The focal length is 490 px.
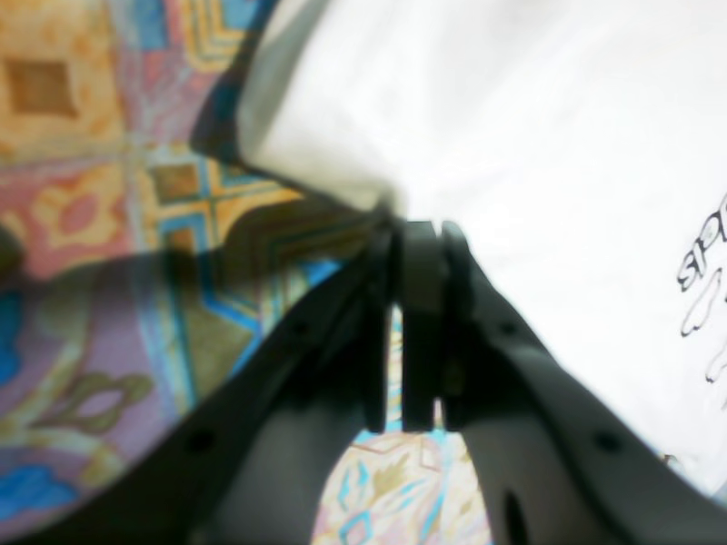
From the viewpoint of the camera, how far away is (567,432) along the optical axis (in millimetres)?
61

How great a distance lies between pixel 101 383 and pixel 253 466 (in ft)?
0.173

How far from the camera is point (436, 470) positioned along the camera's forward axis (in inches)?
7.07

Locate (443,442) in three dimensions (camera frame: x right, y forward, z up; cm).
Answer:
(3.0, 17.7, -6.2)

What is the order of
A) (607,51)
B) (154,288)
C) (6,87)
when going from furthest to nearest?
(607,51) > (154,288) > (6,87)

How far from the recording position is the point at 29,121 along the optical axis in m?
0.079

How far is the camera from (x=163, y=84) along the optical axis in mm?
87

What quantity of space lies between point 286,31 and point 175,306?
57 millimetres

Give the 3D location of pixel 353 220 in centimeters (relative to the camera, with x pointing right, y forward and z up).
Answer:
(-0.2, 11.4, 1.2)

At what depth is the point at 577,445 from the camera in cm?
5.9

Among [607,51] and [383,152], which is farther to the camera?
[607,51]

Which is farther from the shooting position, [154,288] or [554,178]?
[554,178]

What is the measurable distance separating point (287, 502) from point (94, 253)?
54mm

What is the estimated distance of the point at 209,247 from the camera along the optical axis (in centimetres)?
10.2

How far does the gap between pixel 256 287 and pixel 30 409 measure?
46mm

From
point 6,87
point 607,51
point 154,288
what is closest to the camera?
point 6,87

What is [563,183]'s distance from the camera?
146 mm

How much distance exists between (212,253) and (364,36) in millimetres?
52

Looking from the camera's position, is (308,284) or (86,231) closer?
(86,231)

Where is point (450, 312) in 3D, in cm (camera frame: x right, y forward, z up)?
(1.7, 9.3, -0.8)

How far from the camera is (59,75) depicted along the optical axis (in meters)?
0.079

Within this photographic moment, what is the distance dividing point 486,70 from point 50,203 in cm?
9.2

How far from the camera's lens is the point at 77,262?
0.297 feet
